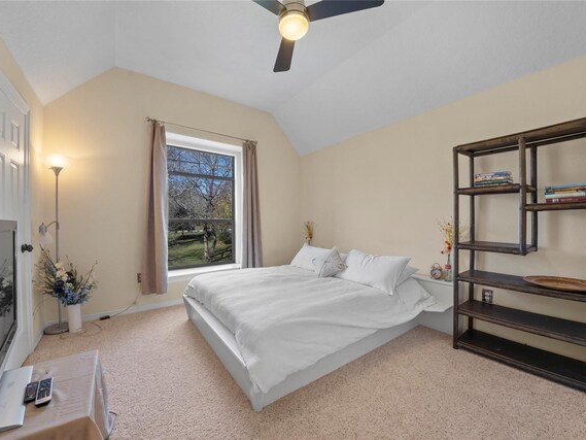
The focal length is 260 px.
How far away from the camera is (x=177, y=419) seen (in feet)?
5.09

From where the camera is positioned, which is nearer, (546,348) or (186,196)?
(546,348)

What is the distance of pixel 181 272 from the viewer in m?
3.78

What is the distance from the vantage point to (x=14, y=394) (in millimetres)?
1083

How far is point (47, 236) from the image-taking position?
245 cm

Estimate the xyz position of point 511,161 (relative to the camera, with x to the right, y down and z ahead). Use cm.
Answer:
(204, -55, 248)

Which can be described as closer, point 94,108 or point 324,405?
point 324,405

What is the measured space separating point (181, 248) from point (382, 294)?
308cm

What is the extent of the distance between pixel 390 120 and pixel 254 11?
6.68 ft

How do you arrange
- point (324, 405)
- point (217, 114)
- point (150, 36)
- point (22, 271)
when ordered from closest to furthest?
point (324, 405) → point (22, 271) → point (150, 36) → point (217, 114)

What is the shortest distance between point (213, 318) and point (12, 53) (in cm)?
264

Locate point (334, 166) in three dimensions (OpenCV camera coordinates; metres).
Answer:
(0.67, -0.88, 4.25)

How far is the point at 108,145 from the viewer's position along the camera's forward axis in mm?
3060

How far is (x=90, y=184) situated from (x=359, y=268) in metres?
3.31

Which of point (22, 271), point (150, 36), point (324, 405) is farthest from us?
point (150, 36)

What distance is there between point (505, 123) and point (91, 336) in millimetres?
4619

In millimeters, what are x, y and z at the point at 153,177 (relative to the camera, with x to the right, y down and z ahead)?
(-1816, -549, 3253)

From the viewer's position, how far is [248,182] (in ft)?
13.5

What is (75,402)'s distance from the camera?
1.08 metres

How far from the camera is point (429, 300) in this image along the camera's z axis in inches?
109

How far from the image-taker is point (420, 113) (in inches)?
123

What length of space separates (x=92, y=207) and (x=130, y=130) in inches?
42.5

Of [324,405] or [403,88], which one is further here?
[403,88]
